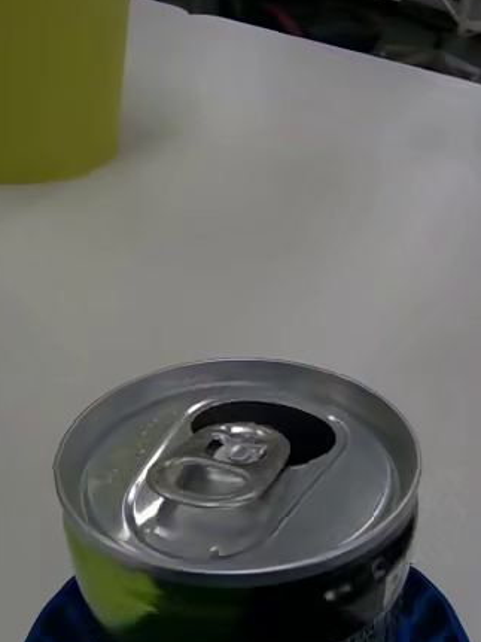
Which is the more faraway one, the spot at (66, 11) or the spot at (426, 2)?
the spot at (426, 2)
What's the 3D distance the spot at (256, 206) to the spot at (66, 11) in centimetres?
15.0 cm
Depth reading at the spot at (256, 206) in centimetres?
39.0 cm
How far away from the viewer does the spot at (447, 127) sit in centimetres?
58.1 cm
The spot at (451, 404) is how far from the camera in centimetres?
26.2 cm
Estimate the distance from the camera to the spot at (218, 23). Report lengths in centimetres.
79.8 cm
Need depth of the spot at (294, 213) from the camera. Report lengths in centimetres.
38.9 cm
